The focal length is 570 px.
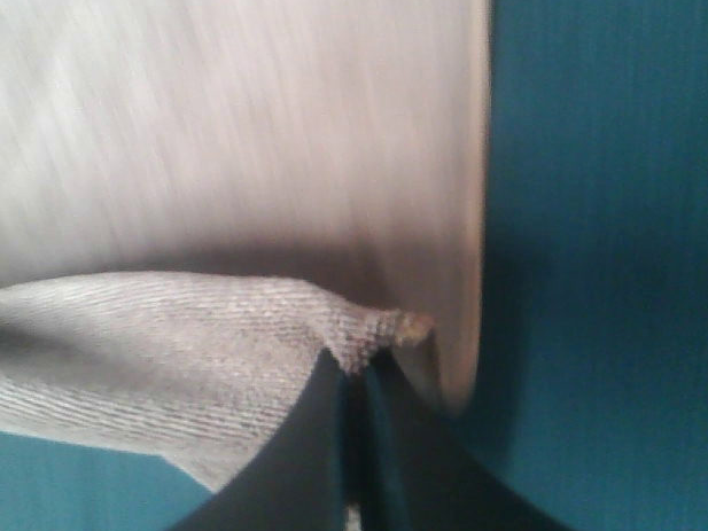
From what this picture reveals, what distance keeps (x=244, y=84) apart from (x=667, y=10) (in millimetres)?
116

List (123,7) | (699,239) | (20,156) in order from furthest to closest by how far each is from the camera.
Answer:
1. (20,156)
2. (123,7)
3. (699,239)

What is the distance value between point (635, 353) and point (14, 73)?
235mm

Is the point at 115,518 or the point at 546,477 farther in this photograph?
the point at 115,518

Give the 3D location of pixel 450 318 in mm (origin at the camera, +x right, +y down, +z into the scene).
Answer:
(27, 15, 164)

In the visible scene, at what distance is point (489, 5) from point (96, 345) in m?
0.151

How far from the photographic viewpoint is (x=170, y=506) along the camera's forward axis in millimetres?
230

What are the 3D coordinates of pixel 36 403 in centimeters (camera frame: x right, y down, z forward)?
(-9.9, 4.3, 18.2)

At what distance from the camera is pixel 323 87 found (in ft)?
0.550

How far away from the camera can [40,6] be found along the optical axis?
0.682ft

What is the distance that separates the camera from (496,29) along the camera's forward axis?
0.145 meters

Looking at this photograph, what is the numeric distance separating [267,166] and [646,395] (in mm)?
124

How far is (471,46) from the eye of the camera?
0.148 metres

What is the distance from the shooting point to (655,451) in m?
0.149

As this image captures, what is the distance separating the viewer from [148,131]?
0.651 ft

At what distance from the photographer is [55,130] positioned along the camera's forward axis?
217mm

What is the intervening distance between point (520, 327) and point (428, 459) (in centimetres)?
8.8

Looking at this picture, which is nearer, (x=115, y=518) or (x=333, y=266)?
(x=333, y=266)

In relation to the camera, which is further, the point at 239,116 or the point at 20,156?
the point at 20,156

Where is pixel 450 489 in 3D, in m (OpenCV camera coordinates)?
(0.012, 0.027, 0.071)

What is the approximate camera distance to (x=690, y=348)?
14.1 cm

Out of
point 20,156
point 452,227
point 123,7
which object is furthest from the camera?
point 20,156

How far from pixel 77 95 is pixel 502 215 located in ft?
0.522
